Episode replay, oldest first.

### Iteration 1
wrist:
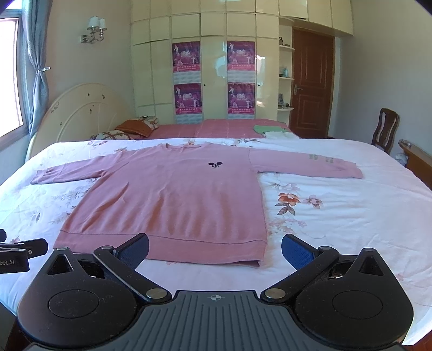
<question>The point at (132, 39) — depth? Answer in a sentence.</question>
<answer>The point at (132, 39) is at a depth of 6.8 ft.</answer>

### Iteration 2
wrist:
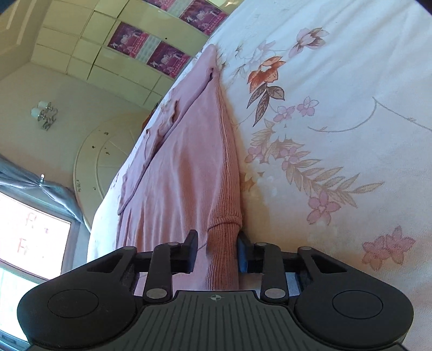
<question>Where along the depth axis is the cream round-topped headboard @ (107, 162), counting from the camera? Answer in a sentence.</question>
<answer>From the lens, the cream round-topped headboard @ (107, 162) is about 5.5 ft away.</answer>
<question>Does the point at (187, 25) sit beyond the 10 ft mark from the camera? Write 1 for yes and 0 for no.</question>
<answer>0</answer>
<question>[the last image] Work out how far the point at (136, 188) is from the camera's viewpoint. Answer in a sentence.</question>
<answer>Measured from the camera, the point at (136, 188) is 1.7 ft away.</answer>

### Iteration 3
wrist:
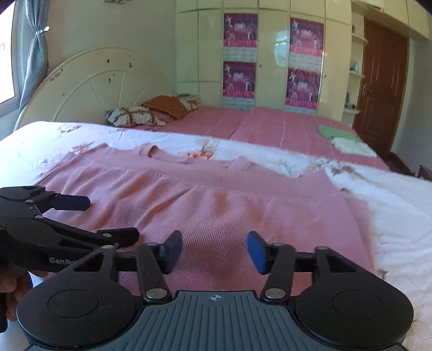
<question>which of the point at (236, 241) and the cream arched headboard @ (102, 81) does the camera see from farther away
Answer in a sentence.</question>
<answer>Ranking the point at (236, 241) and the cream arched headboard @ (102, 81) by depth, the farther comes out as the cream arched headboard @ (102, 81).</answer>
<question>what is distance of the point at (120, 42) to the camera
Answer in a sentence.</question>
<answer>The point at (120, 42) appears at a camera distance of 4.0 ft.</answer>
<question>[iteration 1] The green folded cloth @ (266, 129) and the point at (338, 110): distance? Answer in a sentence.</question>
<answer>The actual distance between the green folded cloth @ (266, 129) and the point at (338, 110) is close to 7.2 ft.</answer>
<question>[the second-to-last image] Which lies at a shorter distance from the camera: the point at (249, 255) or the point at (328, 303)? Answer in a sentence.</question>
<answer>Between the point at (249, 255) and the point at (328, 303), the lens is nearest to the point at (328, 303).</answer>
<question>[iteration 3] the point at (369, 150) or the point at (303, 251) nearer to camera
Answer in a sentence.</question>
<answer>The nearer to the camera, of the point at (369, 150) and the point at (303, 251), is the point at (303, 251).</answer>
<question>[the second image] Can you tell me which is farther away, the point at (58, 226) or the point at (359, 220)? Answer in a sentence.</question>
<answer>From the camera's viewpoint, the farther of the point at (58, 226) and the point at (359, 220) is the point at (58, 226).</answer>
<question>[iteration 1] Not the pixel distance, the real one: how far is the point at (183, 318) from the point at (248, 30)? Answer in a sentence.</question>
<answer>The distance separating the point at (183, 318) and the point at (248, 30) is roughly 9.8 ft.</answer>
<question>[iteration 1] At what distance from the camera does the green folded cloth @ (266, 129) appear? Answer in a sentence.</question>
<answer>The green folded cloth @ (266, 129) lies at roughly 6.0 ft from the camera.</answer>
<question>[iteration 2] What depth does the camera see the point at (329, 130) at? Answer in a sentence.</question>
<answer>The point at (329, 130) has a depth from the camera of 0.4 ft.</answer>
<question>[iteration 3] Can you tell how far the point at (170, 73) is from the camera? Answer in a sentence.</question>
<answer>From the lens, the point at (170, 73) is about 6.8 ft away.</answer>
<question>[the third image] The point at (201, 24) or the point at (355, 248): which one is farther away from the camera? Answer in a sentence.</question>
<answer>Of the point at (201, 24) and the point at (355, 248), the one sitting further away is the point at (201, 24).</answer>
